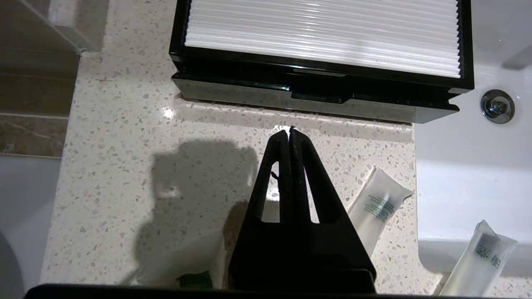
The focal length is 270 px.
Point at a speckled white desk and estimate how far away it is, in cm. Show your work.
Position in the image: (124, 137)
Endpoints: (66, 139), (414, 150)
Size in the image = √((414 - 66)² + (150 - 139)²) = 348 px
Real size ≈ 30.6 cm
Depth = focal length × real size / size in the image = 270 × 30.6 / 348 = 23.7 cm
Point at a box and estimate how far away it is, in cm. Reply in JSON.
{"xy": [319, 89], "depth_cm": 19.9}
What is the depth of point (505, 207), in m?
0.40
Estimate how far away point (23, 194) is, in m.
0.44
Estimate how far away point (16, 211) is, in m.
0.43
